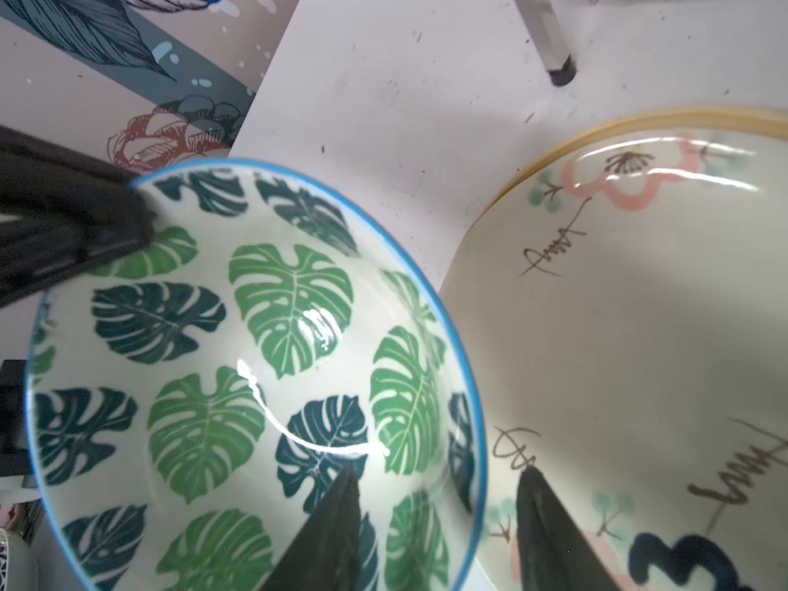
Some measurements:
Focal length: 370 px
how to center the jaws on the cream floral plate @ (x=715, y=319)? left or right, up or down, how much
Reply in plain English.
Jog 0.110 m right and 0.006 m up.
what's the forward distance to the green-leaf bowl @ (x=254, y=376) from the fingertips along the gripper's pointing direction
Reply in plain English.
0.041 m forward.
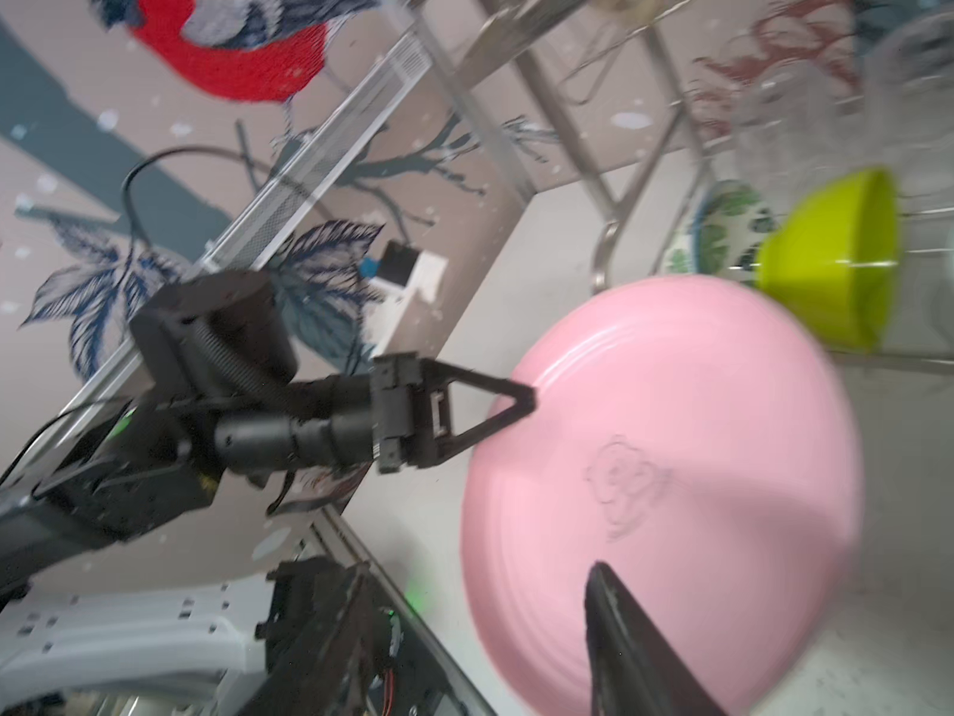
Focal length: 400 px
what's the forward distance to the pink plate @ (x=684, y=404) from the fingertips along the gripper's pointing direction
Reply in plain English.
0.100 m forward.
